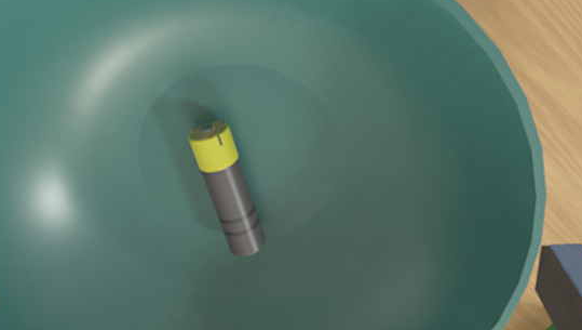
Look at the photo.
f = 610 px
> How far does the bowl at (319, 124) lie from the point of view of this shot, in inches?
It's roughly 8.6 inches from the lens.
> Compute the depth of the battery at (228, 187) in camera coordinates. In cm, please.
The depth is 21.5 centimetres.
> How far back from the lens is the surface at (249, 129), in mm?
The depth is 220 millimetres.
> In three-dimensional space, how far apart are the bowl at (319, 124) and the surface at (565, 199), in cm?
Looks like 10.6 centimetres.
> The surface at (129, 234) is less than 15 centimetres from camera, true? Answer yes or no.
no
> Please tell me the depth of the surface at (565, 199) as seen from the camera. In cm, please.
The depth is 24.2 centimetres.
